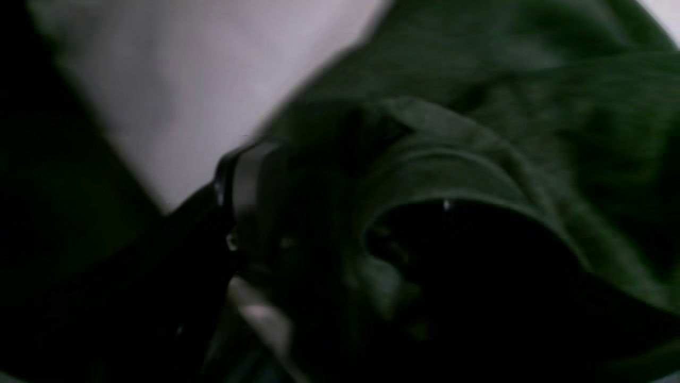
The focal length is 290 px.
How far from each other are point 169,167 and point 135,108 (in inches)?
1.74

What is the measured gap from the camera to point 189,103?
169 millimetres

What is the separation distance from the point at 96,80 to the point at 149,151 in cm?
6.0

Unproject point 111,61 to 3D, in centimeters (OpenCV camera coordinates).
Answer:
(-14.5, -8.2, 18.1)

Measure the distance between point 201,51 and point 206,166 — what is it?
64 millimetres

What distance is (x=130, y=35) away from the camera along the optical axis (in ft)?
0.57

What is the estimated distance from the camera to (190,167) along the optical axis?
0.577ft

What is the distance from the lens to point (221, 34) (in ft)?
0.51

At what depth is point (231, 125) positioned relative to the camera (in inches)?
6.41

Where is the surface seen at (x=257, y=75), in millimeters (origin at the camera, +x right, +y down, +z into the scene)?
(-44, -61, 154)

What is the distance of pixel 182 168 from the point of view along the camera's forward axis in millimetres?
178

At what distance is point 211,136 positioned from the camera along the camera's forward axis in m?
0.17

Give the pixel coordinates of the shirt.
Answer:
[478, 123]

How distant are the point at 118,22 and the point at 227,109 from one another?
0.300ft

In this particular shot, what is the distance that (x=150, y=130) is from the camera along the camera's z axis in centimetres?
18.1
